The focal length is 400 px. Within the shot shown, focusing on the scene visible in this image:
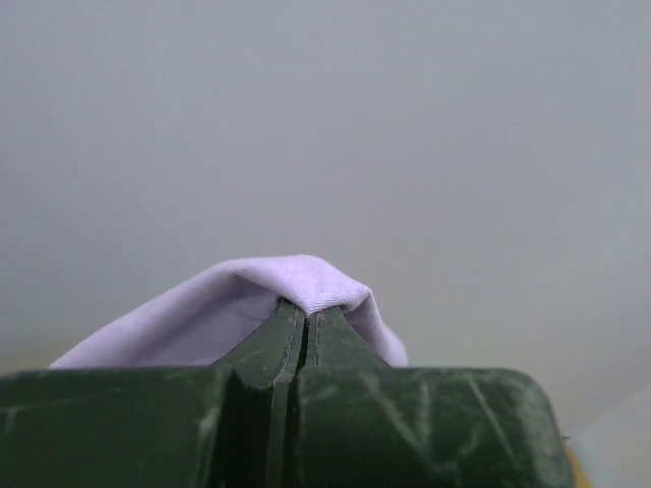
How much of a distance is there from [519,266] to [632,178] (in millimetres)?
150

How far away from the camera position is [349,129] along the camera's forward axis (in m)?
0.35

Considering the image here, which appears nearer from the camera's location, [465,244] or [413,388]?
[413,388]

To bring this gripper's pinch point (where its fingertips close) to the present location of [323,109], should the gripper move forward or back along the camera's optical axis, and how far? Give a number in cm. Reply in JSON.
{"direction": "forward", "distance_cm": 18.6}

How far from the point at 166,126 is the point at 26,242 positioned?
190 mm

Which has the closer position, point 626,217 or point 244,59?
point 244,59

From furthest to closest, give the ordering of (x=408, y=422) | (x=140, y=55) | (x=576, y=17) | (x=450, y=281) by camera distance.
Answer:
1. (x=450, y=281)
2. (x=576, y=17)
3. (x=140, y=55)
4. (x=408, y=422)

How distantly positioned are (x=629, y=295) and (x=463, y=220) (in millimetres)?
324

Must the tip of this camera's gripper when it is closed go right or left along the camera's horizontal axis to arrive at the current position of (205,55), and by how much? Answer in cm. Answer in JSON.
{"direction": "left", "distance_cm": 8.6}

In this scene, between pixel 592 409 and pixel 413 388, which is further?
pixel 592 409

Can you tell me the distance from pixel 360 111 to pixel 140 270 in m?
0.28

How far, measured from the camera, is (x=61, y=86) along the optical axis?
29.7 centimetres

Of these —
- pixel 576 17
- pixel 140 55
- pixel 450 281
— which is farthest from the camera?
pixel 450 281

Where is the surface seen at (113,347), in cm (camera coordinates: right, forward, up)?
(-7.0, 12.9, -3.2)

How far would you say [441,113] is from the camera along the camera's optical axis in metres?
0.35

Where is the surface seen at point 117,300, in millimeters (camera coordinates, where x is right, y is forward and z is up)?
(-236, 443, -57)

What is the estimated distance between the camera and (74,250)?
0.39 metres

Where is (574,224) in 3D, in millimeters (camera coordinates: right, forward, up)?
(286, 460, 30)

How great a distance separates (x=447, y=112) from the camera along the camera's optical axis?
0.35m

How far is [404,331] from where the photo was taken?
0.55 metres

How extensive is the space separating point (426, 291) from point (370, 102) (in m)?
0.26

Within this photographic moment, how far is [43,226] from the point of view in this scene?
1.215 ft

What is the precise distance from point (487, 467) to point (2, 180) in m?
0.43

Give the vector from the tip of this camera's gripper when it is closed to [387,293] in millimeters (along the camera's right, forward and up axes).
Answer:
(78, 343, -38)

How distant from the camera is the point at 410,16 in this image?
0.30m

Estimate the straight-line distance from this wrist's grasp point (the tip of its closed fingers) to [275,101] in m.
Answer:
0.23

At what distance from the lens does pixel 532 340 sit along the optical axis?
60.2 centimetres
